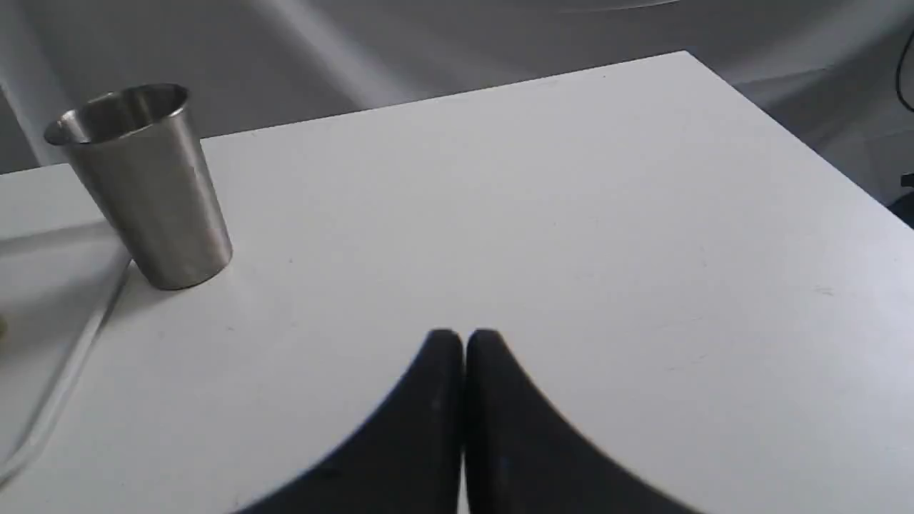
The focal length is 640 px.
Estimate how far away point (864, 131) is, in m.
1.576
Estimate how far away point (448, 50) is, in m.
1.258
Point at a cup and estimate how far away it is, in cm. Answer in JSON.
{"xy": [147, 186], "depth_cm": 40.9}
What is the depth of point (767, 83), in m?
1.422
